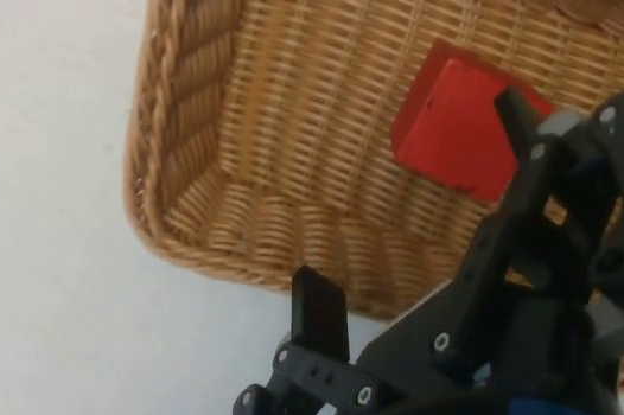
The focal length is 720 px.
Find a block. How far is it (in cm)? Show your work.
Position in the image: (459, 125)
Endpoints: (436, 183), (498, 68)
Apparent size = sqrt((498 - 436)^2 + (183 - 68)^2) = 131 px
Actual size: about 5.5 cm
Depth = focal length * actual size / apparent size = 720 * 5.5 / 131 = 30.2 cm
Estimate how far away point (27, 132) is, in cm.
37.6
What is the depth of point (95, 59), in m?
0.357
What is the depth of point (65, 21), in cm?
34.8
